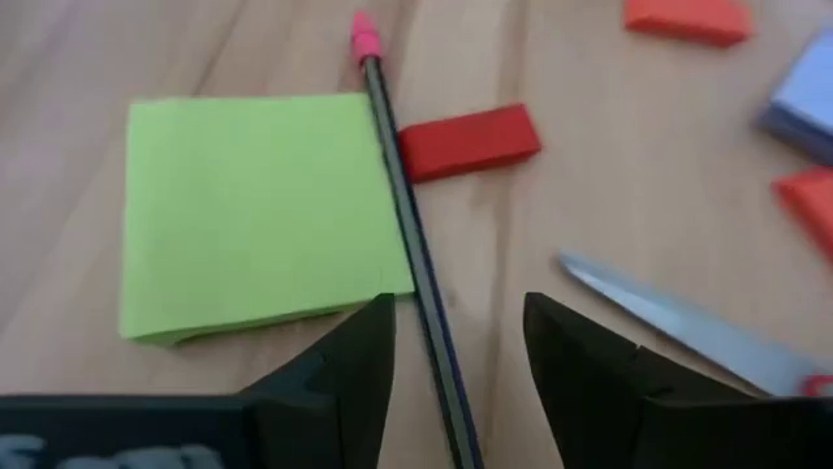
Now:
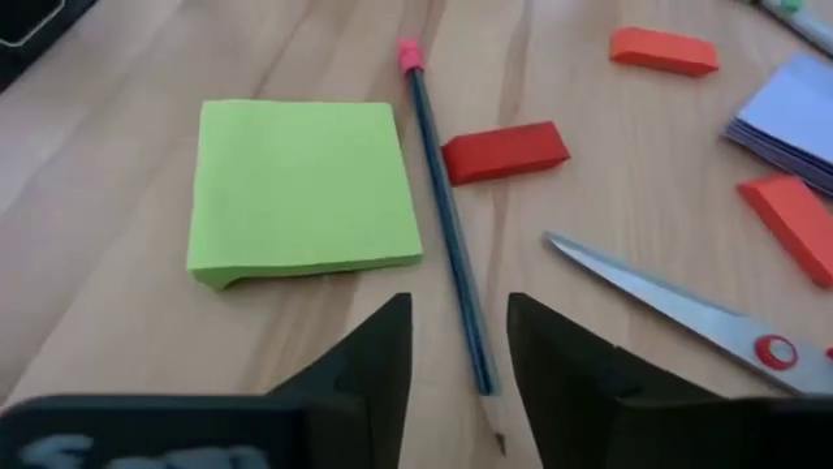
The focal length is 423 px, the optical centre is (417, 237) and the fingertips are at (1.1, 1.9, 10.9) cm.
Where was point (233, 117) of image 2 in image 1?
[168, 124]
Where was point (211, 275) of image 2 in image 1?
[155, 338]
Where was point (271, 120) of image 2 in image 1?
[215, 125]
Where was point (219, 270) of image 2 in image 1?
[163, 334]
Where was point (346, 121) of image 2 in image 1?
[311, 122]
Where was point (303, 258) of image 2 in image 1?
[265, 309]
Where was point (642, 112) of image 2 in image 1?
[661, 93]
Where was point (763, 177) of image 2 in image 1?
[802, 172]
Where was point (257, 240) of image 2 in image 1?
[208, 290]
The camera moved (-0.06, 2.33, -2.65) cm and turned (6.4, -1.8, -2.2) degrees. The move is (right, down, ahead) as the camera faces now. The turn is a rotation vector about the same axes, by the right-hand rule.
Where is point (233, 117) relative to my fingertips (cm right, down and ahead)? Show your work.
Same point in image 1: (168, 124)
Lens distortion: small
Without the rotation = (168, 124) rotated by (-6.4, 1.8, 2.2) degrees = (195, 166)
Parallax in y = 166 - 117 = 49 px
Pixels from centre = 166 - 237 = -71 px
Depth = (focal length * move down - pixels from centre * move ahead) / parallax = (423 * 2.33 - (-71) * (-2.65)) / 49 = (985.59 - 188.15) / 49 = 797.44 / 49 = 16.3 cm
Right of the camera = (x - centre x) * depth / focal length = (233 - 417) * 16.3 / 423 = -7.1 cm
Down from the camera = (y - centre y) * depth / focal length = (117 - 237) * 16.3 / 423 = -4.6 cm
Offset = (right, down, depth) - fingertips = (-7.1, -4.6, 16.3) - (1.1, 1.9, 10.9) = (-8.2, -6.5, 5.4) cm
Is that point where the fingertips would close? no
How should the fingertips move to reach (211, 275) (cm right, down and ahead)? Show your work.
Same point in image 1: (155, 338)
Lens distortion: small
Without the rotation = (155, 338) rotated by (-6.4, 1.8, 2.2) degrees = (160, 377)
Parallax in y = 377 - 275 = 102 px
Pixels from centre = 377 - 237 = 140 px
Depth = (focal length * move down - pixels from centre * move ahead) / parallax = (423 * 2.33 - 140 * (-2.65)) / 102 = (985.59 - (-371)) / 102 = 1356.59 / 102 = 13.3 cm
Right of the camera = (x - centre x) * depth / focal length = (211 - 417) * 13.3 / 423 = -6.5 cm
Down from the camera = (y - centre y) * depth / focal length = (275 - 237) * 13.3 / 423 = 1.2 cm
Offset = (right, down, depth) - fingertips = (-6.5, 1.2, 13.3) - (1.1, 1.9, 10.9) = (-7.6, -0.7, 2.4) cm
Is that point where the fingertips would close? no
